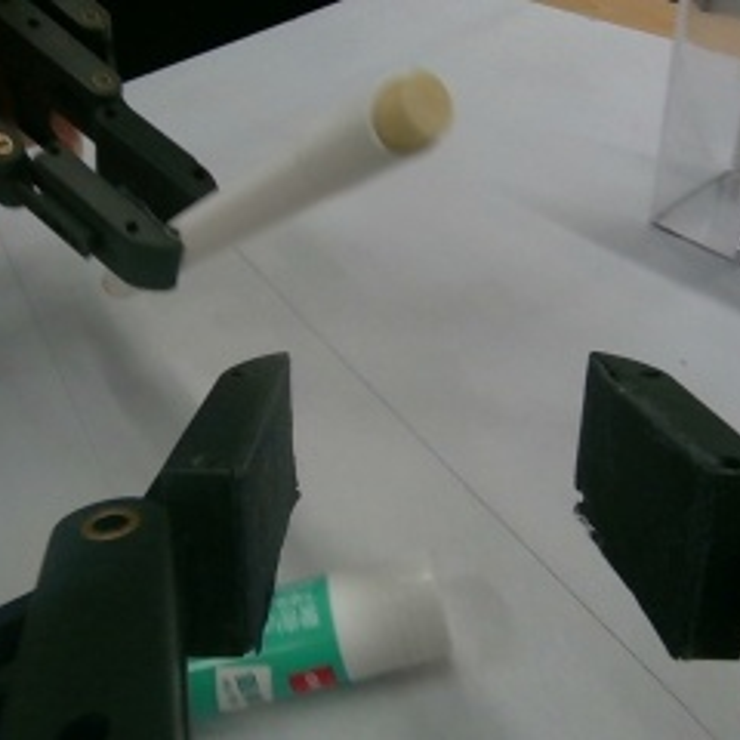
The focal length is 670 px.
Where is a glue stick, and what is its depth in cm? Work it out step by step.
Location: (322, 649)
Edge pixels: (299, 582), (323, 687)
Size in pixels = √((323 − 299)² + (687 − 582)²) = 108 px
Actual size ≈ 2.4 cm
Depth = focal length × actual size / size in pixels = 670 × 2.4 / 108 = 14.9 cm
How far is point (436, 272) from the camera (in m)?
0.279
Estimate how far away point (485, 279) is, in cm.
27.2
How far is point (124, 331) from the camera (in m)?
0.285
